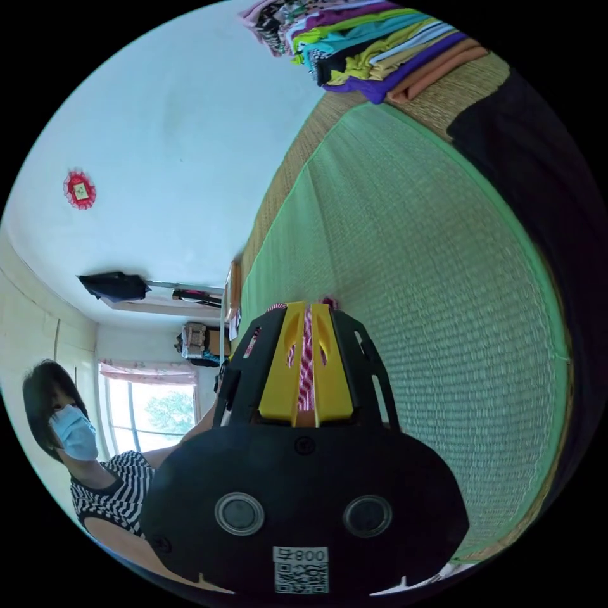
depth to pixel (242, 286) - 113.3 centimeters
pixel (247, 433) z distance from camera - 4.7 centimeters
further back: pixel (390, 183) or pixel (230, 290) - Pixel (230, 290)
